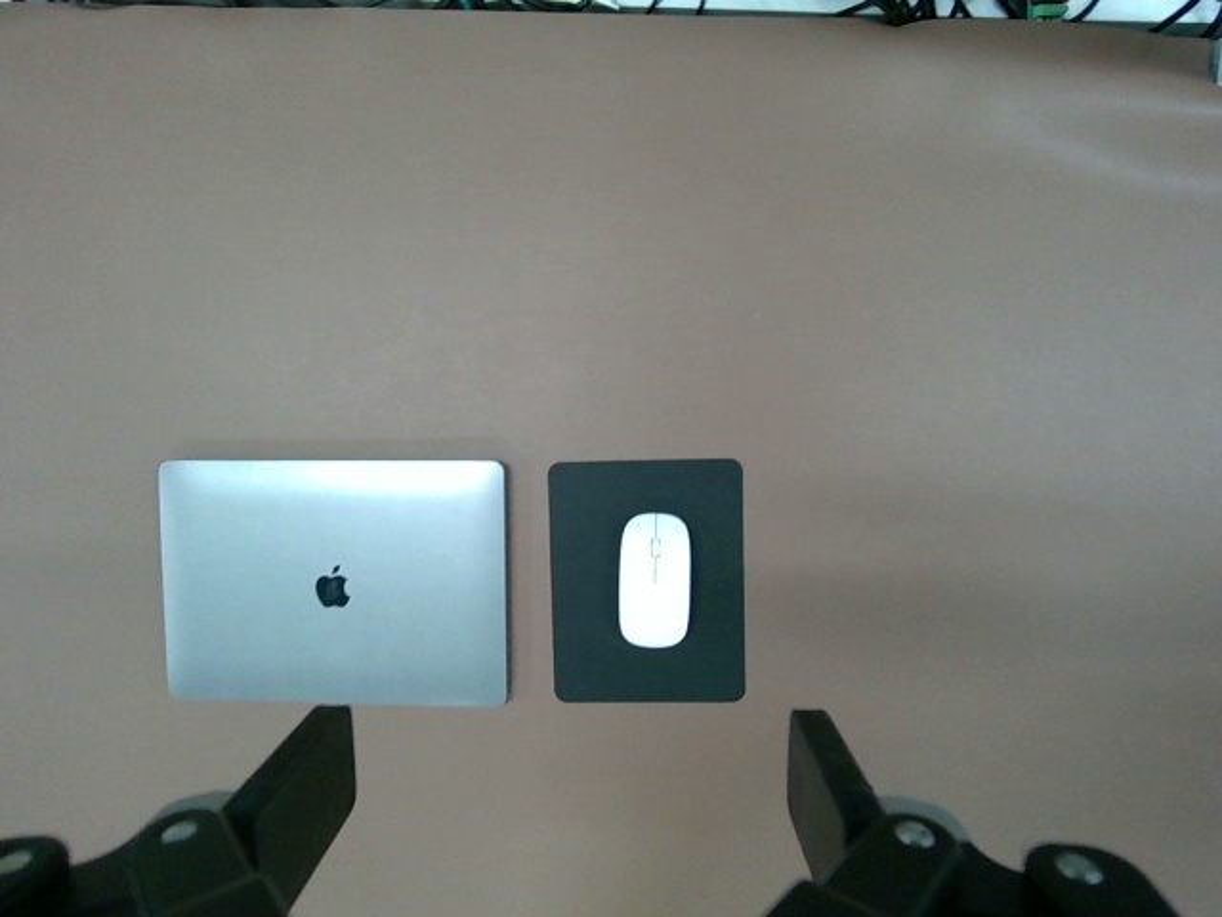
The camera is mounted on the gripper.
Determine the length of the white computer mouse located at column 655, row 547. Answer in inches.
4.5 in
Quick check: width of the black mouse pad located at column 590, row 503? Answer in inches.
6.3 in
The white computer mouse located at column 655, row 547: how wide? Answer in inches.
2.3 in
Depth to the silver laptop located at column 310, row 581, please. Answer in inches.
25.0 in
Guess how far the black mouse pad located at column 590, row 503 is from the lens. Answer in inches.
24.8 in
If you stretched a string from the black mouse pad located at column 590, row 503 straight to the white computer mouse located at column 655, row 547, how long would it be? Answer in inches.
2.6 in
